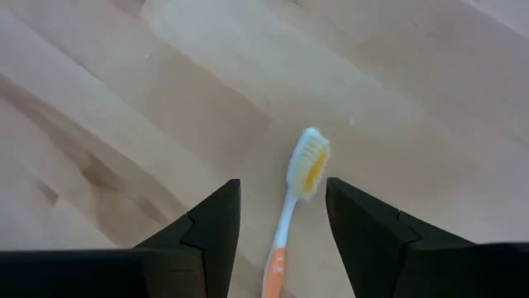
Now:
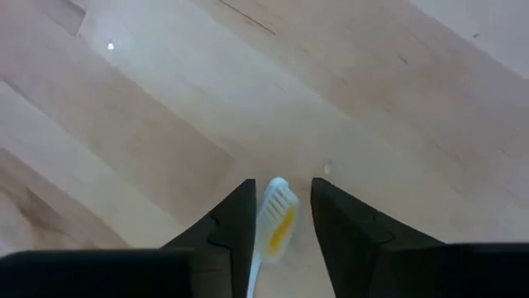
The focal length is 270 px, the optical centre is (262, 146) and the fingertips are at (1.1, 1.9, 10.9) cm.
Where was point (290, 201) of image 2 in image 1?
[322, 143]
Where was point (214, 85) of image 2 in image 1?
[258, 57]
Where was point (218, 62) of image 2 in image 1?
[262, 38]
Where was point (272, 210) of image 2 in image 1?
[306, 153]
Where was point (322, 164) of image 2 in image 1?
[348, 116]
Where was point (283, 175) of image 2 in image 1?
[315, 126]
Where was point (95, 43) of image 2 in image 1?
[155, 25]
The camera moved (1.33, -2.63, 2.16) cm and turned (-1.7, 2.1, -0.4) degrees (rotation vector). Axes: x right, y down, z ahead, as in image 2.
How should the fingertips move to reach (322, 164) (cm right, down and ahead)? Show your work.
Match in image 1: (348, 116)
Lens distortion: small
Without the rotation = (348, 116) rotated by (1.7, -2.1, 0.4) degrees = (338, 109)
Shift in y = 109 − 164 = -55 px
Pixels from centre = 109 − 146 = -37 px
Depth = (focal length × move down − pixels from centre × move ahead) ÷ shift = (270 × (-2.63) − (-37) × 2.16) ÷ (-55) = (-710.1 − (-79.92)) ÷ (-55) = -630.18 ÷ (-55) = 11.5 cm
Right of the camera = (x − centre x) × depth ÷ focal length = (322 − 262) × 11.5 ÷ 270 = 2.6 cm
Down from the camera = (y − centre y) × depth ÷ focal length = (164 − 146) × 11.5 ÷ 270 = 0.8 cm
From the fingertips = (right, down, depth) − fingertips = (2.6, 0.8, 11.5) − (1.1, 1.9, 10.9) = (1.5, -1.1, 0.6) cm
Is that point where the fingertips would close? maybe
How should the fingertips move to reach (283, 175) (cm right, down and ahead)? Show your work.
Match in image 1: (315, 126)
Lens distortion: small
Without the rotation = (315, 126) rotated by (1.7, -2.1, 0.4) degrees = (305, 118)
Shift in y = 118 − 175 = -57 px
Pixels from centre = 118 − 146 = -28 px
Depth = (focal length × move down − pixels from centre × move ahead) ÷ shift = (270 × (-2.63) − (-28) × 2.16) ÷ (-57) = (-710.1 − (-60.48)) ÷ (-57) = -649.62 ÷ (-57) = 11.4 cm
Right of the camera = (x − centre x) × depth ÷ focal length = (283 − 262) × 11.4 ÷ 270 = 0.9 cm
Down from the camera = (y − centre y) × depth ÷ focal length = (175 − 146) × 11.4 ÷ 270 = 1.2 cm
From the fingertips = (right, down, depth) − fingertips = (0.9, 1.2, 11.4) − (1.1, 1.9, 10.9) = (-0.2, -0.7, 0.5) cm
Is that point where the fingertips would close? maybe
